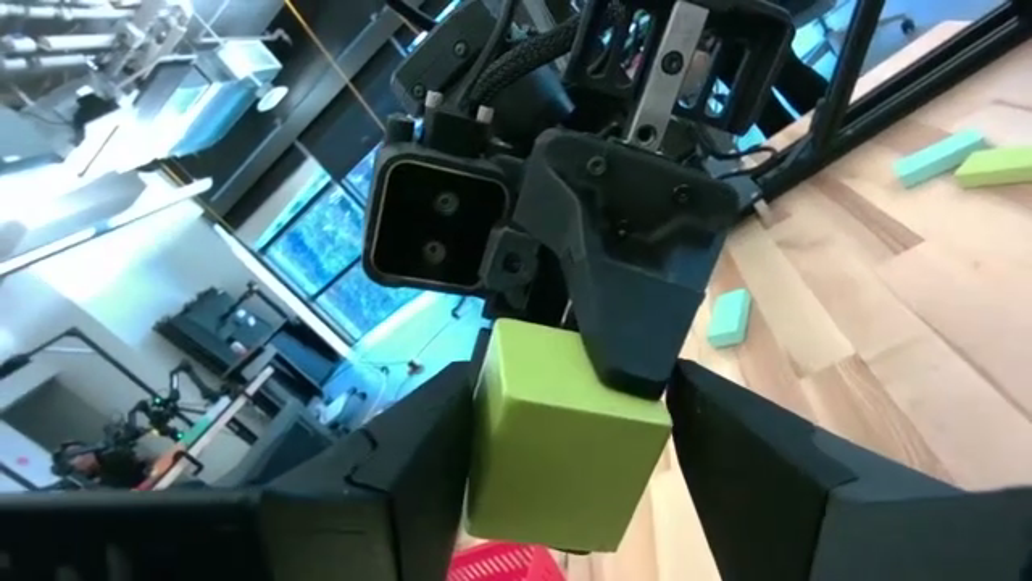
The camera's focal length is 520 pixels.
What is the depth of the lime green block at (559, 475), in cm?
9.8
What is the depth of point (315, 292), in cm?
505.0
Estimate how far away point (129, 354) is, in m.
3.756
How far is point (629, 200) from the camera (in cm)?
14.7
